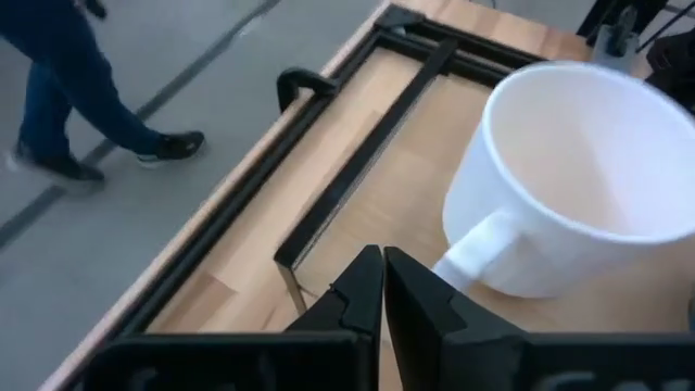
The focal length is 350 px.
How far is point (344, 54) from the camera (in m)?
0.492
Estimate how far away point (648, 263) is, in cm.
20.1
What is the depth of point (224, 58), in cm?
175.7
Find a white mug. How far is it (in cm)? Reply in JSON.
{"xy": [568, 229], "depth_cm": 11.7}
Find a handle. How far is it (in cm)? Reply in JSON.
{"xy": [474, 253], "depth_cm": 12.3}
